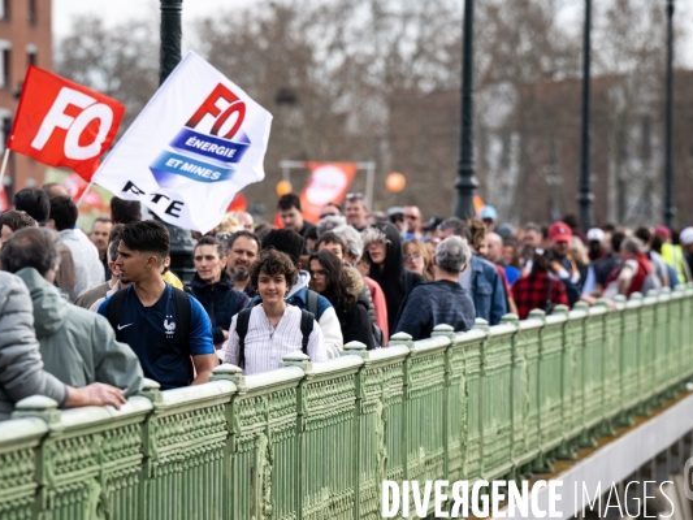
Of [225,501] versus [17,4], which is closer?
[225,501]

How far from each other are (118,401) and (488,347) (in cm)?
620

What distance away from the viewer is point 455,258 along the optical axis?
461 inches

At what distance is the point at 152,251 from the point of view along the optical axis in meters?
7.99

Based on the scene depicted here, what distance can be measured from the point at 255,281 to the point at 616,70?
7179cm

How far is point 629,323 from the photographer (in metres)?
18.8

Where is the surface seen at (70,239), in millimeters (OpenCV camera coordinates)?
(-1580, -116, 10103)

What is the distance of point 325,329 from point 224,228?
395 cm

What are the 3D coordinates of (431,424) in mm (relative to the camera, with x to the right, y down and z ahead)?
(501, 976, 10474)

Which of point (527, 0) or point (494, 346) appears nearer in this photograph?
point (494, 346)

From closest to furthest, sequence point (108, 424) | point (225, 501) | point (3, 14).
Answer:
1. point (108, 424)
2. point (225, 501)
3. point (3, 14)

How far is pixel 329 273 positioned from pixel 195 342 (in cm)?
238

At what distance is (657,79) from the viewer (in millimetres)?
79757

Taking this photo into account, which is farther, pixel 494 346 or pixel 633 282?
pixel 633 282

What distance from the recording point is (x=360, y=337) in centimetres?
1042

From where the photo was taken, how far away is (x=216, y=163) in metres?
11.3

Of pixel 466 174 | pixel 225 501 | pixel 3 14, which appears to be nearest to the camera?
pixel 225 501

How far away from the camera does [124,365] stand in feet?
20.9

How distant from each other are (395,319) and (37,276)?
274 inches

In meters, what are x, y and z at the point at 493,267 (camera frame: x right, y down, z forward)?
(1.16, 0.06, 13.95)

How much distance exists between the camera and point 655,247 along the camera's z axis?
2355cm

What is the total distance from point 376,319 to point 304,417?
12.3ft

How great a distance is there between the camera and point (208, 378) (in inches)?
285
